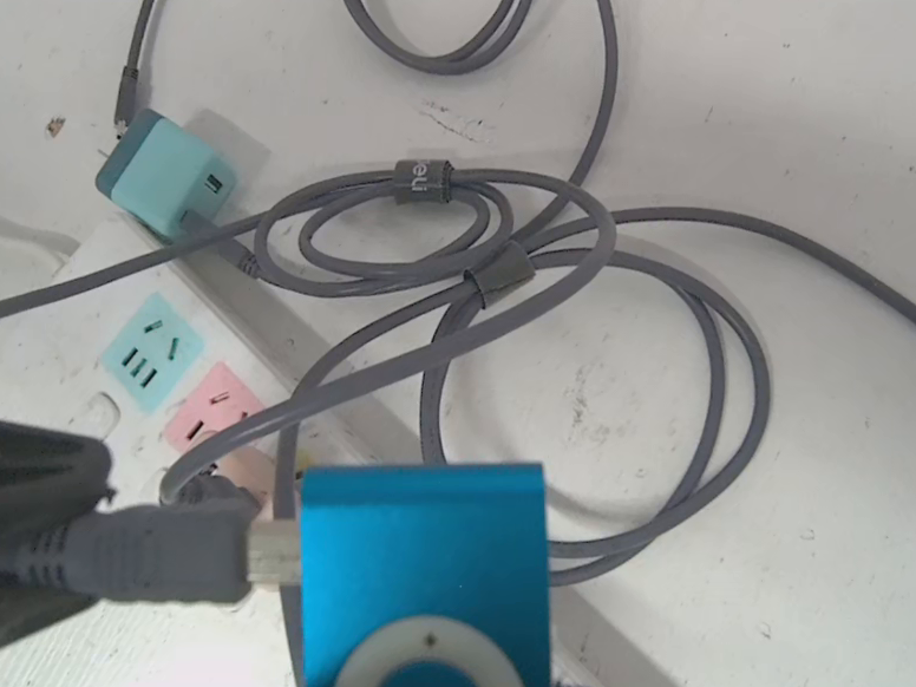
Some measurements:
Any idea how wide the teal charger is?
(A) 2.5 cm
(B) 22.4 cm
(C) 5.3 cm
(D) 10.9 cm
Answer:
(C) 5.3 cm
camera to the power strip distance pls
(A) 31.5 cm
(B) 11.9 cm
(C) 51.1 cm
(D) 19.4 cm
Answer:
(A) 31.5 cm
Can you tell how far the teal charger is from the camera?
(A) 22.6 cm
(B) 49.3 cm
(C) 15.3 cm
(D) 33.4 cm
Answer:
(D) 33.4 cm
